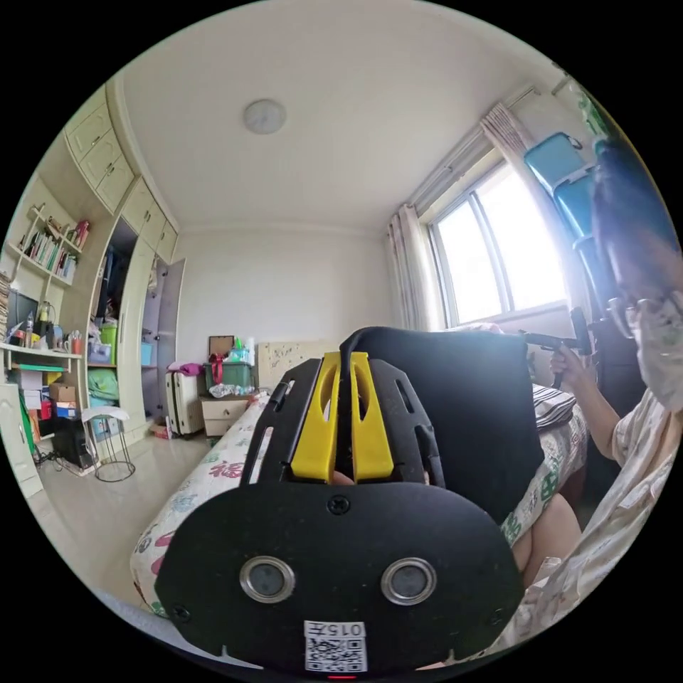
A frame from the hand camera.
dist the surface at 302,289 to the surface at 312,280 (m): 0.35
camera-to-surface at 312,280 distance (m): 4.70
measured depth of the surface at 302,289 (m): 4.62
depth to the surface at 191,379 (m): 3.30
sensor-to-surface at 289,255 distance (m): 4.56
